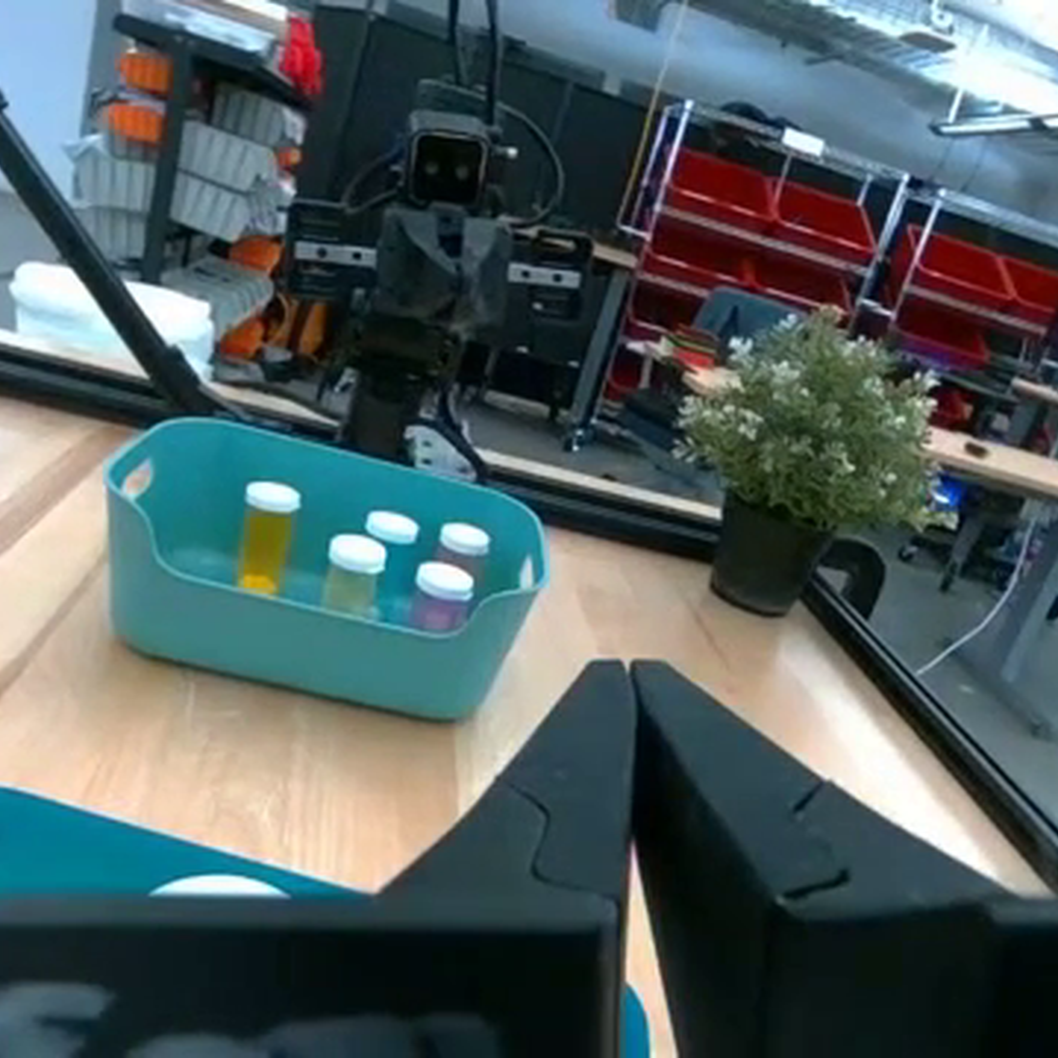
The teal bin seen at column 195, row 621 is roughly 180 millimetres across.
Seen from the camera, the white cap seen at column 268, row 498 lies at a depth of 478 millimetres.
